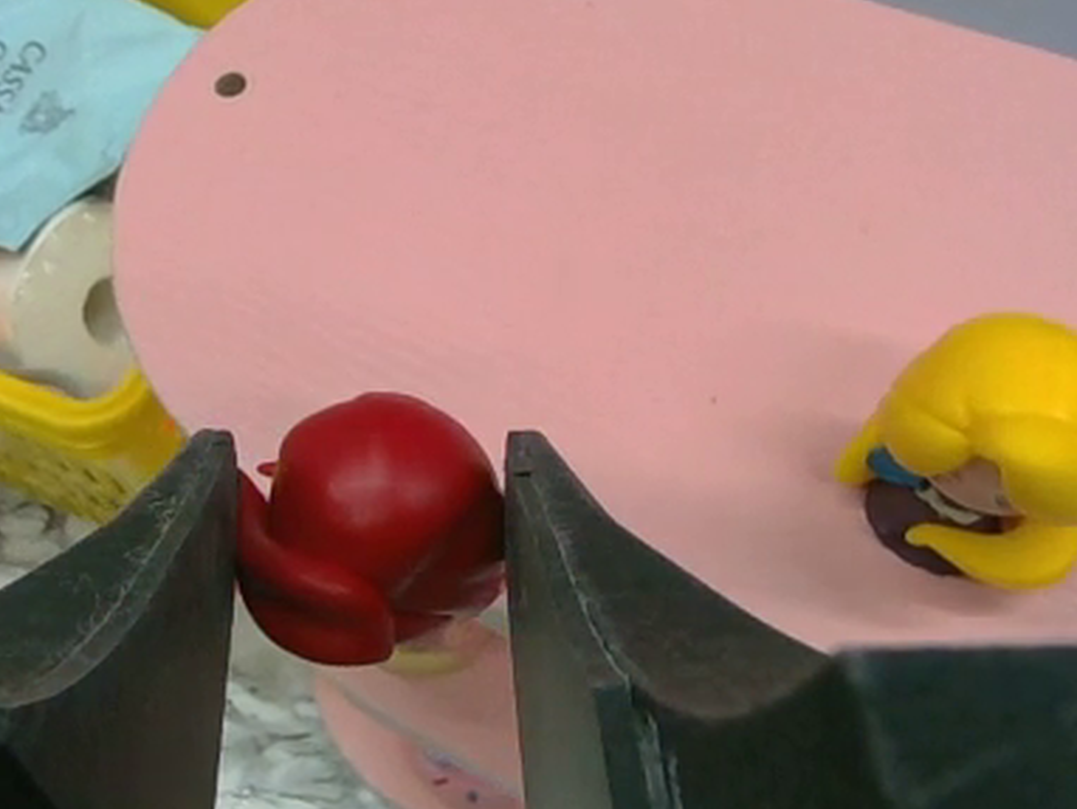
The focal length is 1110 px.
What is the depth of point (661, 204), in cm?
25.0
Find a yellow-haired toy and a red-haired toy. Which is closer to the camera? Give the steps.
Yellow-haired toy: at (993, 443), depth ≈ 16.1 cm
Red-haired toy: at (384, 522), depth ≈ 13.6 cm
Depths: 13.6 < 16.1
Answer: red-haired toy
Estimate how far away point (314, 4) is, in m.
0.29
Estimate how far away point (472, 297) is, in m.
0.24
